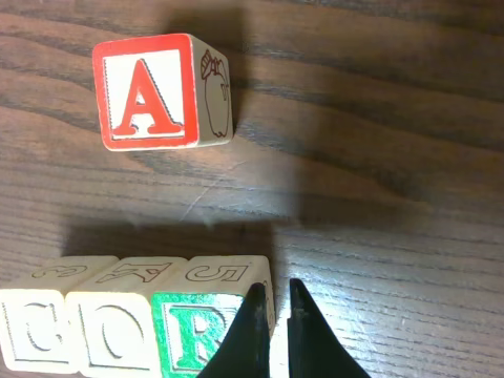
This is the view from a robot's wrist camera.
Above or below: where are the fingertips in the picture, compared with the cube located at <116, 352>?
above
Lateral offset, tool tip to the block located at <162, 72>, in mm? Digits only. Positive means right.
-27
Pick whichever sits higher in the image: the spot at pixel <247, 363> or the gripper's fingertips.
the gripper's fingertips
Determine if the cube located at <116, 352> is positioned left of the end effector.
yes
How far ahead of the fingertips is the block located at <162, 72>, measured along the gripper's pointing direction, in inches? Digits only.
0.8
